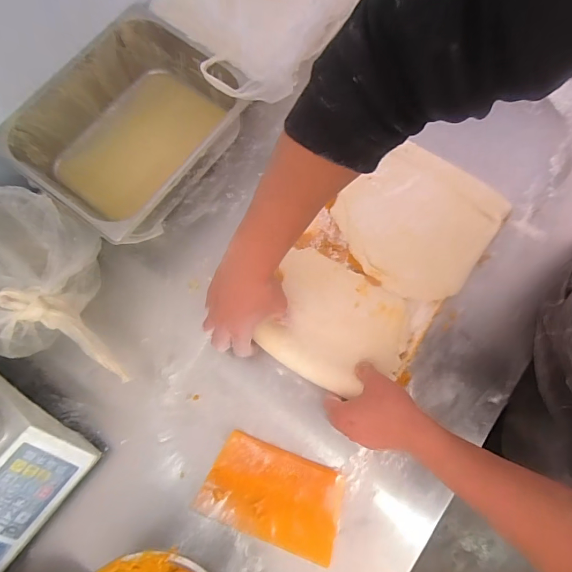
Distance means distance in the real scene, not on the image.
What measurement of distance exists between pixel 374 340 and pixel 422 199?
0.235 metres

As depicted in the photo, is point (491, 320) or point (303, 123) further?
point (491, 320)

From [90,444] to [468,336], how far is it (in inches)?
22.36

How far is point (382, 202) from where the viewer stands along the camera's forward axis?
0.615 meters

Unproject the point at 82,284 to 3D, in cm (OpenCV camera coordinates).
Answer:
(-29.4, -0.2, 58.7)

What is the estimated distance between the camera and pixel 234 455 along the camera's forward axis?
556 millimetres

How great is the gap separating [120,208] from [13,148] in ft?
0.537

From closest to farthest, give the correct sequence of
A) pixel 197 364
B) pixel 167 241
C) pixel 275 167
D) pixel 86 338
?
1. pixel 275 167
2. pixel 86 338
3. pixel 197 364
4. pixel 167 241

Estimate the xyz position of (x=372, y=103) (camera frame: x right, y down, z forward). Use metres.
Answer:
(0.063, -0.132, 0.284)

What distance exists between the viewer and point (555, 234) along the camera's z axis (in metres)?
0.618

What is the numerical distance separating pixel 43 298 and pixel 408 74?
0.476 metres

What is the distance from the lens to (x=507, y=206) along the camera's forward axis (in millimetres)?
615

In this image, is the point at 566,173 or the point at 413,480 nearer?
the point at 413,480

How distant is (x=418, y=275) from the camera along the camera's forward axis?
0.591 m

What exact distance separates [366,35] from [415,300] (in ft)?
1.306

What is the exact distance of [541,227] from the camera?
61.9 centimetres

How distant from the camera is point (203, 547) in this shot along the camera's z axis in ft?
1.754

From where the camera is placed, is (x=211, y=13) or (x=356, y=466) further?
(x=211, y=13)

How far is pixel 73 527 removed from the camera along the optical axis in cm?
56.2

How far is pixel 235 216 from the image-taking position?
0.646 metres

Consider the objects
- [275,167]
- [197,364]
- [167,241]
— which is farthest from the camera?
[167,241]

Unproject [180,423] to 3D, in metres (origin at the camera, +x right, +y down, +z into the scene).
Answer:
(-0.151, 0.198, 0.583)

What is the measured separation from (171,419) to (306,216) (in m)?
0.371
